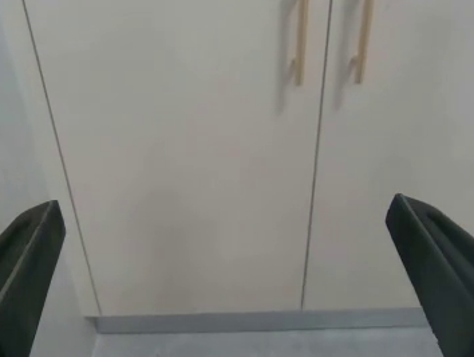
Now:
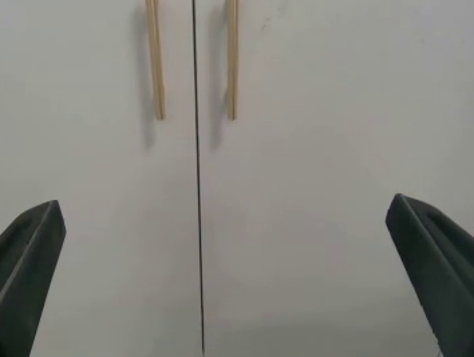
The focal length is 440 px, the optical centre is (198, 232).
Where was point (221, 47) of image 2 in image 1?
[352, 22]
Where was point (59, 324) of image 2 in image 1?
[178, 277]
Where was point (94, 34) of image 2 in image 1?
[249, 14]
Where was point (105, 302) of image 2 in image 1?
[221, 255]
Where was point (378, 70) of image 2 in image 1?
out of view
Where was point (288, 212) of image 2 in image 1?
[391, 165]
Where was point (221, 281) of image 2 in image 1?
[326, 231]
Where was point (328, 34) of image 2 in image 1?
[441, 8]
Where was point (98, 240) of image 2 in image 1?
[224, 196]
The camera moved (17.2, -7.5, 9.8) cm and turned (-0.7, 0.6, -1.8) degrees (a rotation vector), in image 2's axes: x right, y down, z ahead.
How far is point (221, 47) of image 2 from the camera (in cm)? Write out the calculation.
Same point in image 1: (352, 22)
Lens distortion: small
Without the rotation = (352, 22) rotated by (0.7, -0.6, 1.8) degrees = (354, 21)
Shift in x = 354 - 221 = 133 px
Pixels from centre = 354 - 198 = 156 px
Depth = (focal length · move right - pixels from centre · move ahead) / shift = (440 · 17.2 - 156 · 9.8) / 133 = (7568 - 1528.8) / 133 = 6039.2 / 133 = 45.4 cm
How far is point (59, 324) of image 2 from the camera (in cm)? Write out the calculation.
Same point in image 1: (178, 277)
Lens distortion: small
Without the rotation = (178, 277) rotated by (0.7, -0.6, 1.8) degrees = (172, 271)
Shift in x = 172 - 59 = 113 px
Pixels from centre = 172 - 198 = -26 px
Depth = (focal length · move right - pixels from centre · move ahead) / shift = (440 · 17.2 - (-26) · 9.8) / 113 = (7568 - (-254.8)) / 113 = 7822.8 / 113 = 69.2 cm
